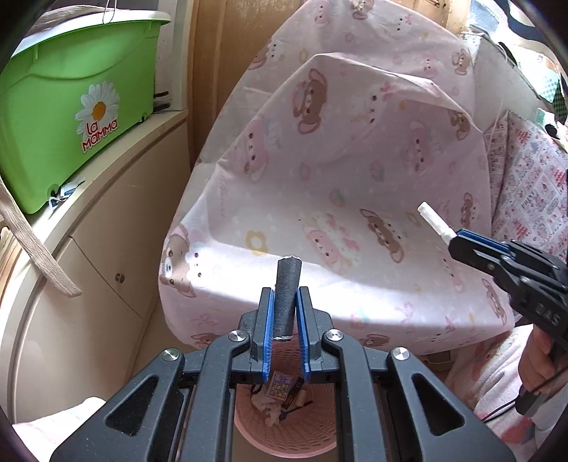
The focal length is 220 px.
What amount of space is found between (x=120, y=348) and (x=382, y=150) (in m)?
0.67

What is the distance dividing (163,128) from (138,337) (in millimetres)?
535

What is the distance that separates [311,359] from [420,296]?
8.76 inches

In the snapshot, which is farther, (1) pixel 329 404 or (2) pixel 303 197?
(1) pixel 329 404

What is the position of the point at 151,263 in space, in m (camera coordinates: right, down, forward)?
(-0.341, 0.067, 0.491)

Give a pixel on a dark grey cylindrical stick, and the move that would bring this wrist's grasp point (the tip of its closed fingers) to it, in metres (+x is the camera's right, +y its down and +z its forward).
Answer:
(285, 298), offset (0.002, 0.000, -0.010)

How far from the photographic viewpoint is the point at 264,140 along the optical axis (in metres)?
0.27

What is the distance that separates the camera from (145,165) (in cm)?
38.1

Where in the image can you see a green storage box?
(71, 106)

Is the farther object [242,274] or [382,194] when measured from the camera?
[382,194]

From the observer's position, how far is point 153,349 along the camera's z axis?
0.47 meters

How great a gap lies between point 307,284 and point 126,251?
1.275ft

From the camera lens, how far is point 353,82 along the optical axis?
8.95 inches

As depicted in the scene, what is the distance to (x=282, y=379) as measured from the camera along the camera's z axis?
47.4 centimetres

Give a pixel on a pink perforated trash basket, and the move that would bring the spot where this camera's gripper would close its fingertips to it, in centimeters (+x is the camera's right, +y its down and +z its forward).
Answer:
(319,423), offset (8.3, 37.8, 21.9)

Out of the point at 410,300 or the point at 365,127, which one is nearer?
the point at 410,300

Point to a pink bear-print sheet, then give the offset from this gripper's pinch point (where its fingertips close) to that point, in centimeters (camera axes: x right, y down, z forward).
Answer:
(355, 177), offset (11.2, -12.6, 18.3)

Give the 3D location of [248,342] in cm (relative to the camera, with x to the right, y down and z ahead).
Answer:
(-1.3, 4.1, 7.7)

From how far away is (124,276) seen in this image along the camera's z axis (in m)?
0.37

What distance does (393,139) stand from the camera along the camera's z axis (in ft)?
0.90

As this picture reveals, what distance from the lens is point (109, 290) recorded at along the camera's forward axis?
1.064 ft
